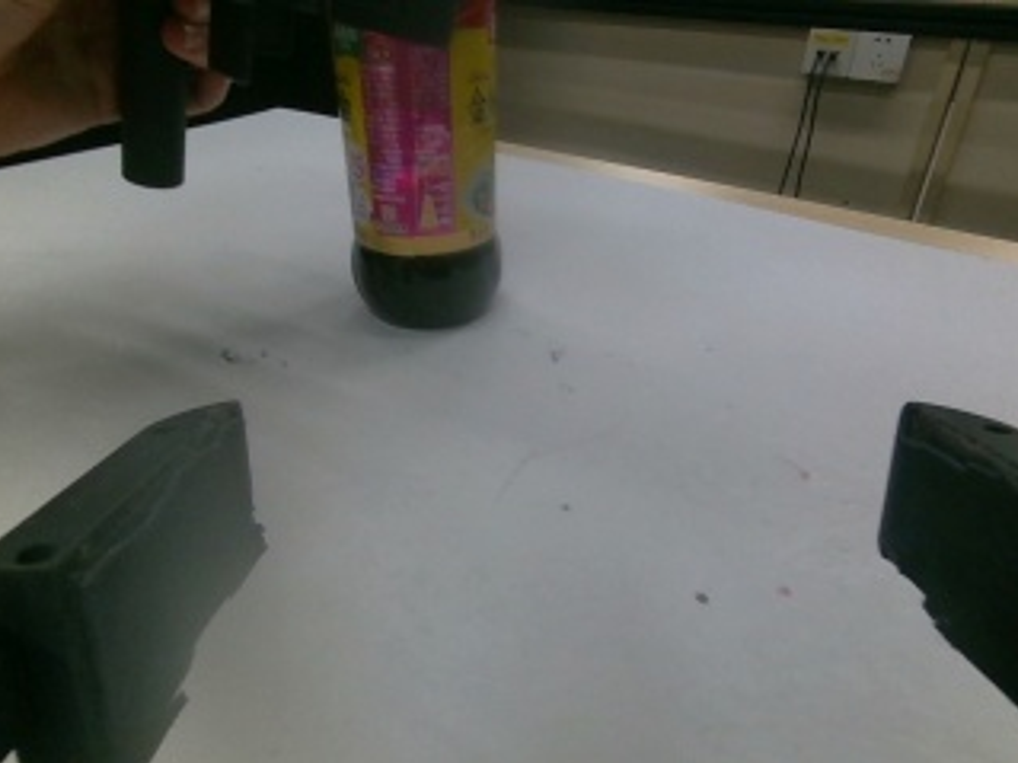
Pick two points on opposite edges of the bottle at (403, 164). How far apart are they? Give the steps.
Real span ≈ 5.5 cm
Opposite edges: (347, 165), (491, 163)
Span in pixels = √((491 − 347)² + (165 − 163)²) = 144 px
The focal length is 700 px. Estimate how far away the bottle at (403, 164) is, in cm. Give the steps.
Distance from the camera = focal length × real span ÷ span in pixels = 700 × 5.5 ÷ 144 = 26.7 cm
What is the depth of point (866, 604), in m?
0.175
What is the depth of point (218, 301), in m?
0.319
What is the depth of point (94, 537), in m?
0.063
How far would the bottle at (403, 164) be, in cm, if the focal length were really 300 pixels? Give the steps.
Distance from the camera = focal length × real span ÷ span in pixels = 300 × 5.5 ÷ 144 = 11.5 cm
